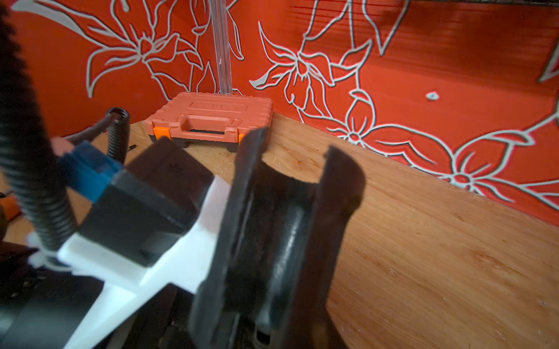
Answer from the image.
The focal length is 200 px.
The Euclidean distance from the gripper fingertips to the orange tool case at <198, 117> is 42.8 centimeters.
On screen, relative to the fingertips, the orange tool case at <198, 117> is higher.
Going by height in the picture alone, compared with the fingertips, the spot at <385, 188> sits higher.
